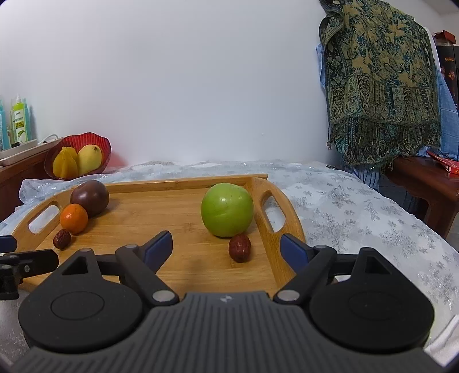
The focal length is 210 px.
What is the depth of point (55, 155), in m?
0.489
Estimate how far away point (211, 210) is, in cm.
22.1
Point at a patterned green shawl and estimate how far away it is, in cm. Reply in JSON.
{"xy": [381, 80], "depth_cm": 51.6}
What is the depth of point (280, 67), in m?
0.603
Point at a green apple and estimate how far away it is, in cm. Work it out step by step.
Pixel: (227, 209)
Edge pixels: (227, 182), (227, 237)
Size in the image = 237 - 182 = 55 px
Physical size ≈ 5.9 cm
Distance = focal length * physical size / size in the image = 210 * 5.9 / 55 = 22.5 cm
